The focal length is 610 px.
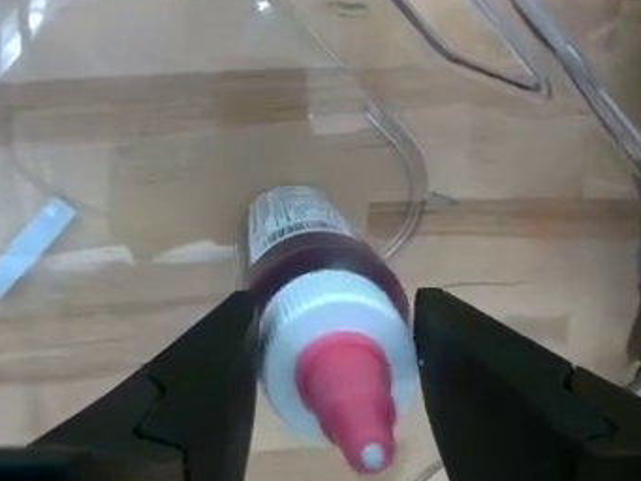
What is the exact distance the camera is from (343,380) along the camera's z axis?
9.5 centimetres

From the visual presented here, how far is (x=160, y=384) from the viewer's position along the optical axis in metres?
0.070

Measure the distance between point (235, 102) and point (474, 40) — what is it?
80mm

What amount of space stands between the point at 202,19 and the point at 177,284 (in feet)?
0.282

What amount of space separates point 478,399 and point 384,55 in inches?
5.50

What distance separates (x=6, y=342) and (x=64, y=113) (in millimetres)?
80

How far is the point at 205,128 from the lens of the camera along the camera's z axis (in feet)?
0.638

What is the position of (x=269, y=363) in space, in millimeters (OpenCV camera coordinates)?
(-9, 21, 103)

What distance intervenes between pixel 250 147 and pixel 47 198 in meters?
0.067

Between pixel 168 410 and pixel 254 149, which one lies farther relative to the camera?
pixel 254 149

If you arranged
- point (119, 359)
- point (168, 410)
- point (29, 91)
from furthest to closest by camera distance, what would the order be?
point (119, 359) → point (29, 91) → point (168, 410)

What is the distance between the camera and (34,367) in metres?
0.204

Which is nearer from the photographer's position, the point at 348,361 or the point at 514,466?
the point at 514,466

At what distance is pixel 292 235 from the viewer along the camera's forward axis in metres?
0.134

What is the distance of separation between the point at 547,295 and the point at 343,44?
112mm

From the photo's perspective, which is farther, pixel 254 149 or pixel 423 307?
pixel 254 149

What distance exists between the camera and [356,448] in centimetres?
8.6

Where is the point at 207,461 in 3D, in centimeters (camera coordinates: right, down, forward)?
(-1.2, 2.4, 6.6)

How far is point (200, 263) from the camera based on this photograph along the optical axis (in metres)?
0.203

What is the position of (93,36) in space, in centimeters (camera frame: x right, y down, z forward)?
(-7.1, -6.3, 18.5)

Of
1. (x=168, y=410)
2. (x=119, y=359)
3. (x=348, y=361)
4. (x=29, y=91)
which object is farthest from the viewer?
(x=119, y=359)

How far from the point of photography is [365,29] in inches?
7.64

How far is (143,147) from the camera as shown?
0.634 feet
